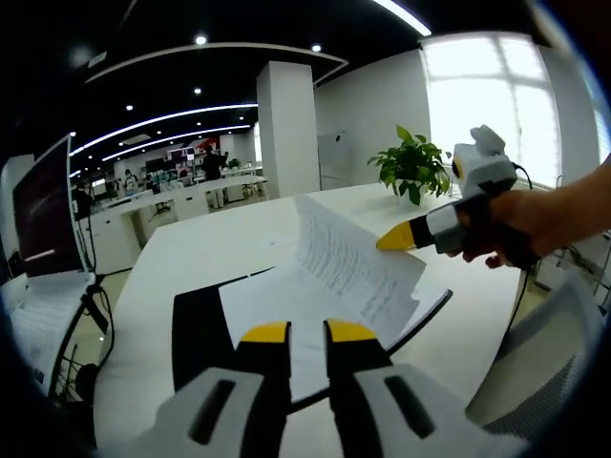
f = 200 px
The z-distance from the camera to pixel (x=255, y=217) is 86.9 cm.
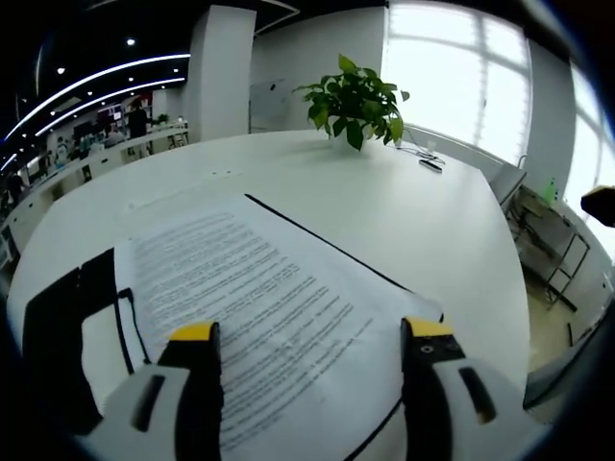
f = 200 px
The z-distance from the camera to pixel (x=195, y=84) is 179.0 cm.
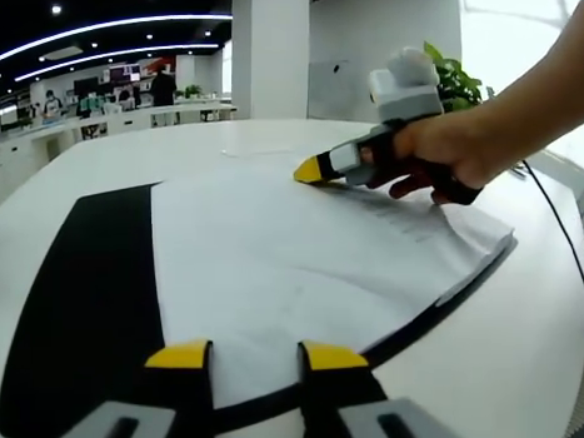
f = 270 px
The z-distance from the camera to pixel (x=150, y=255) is 17.9 cm.
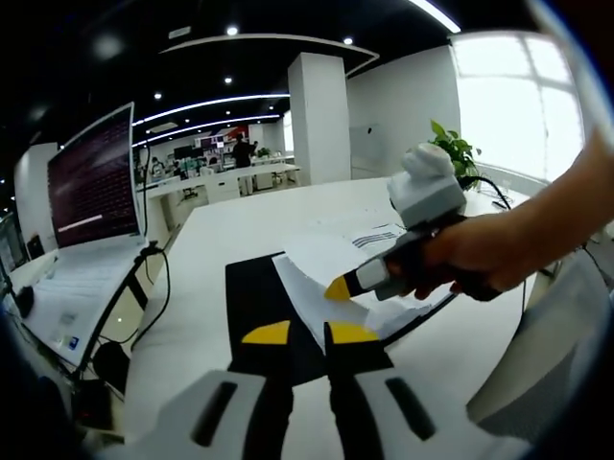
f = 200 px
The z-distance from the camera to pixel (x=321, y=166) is 293.6 cm.
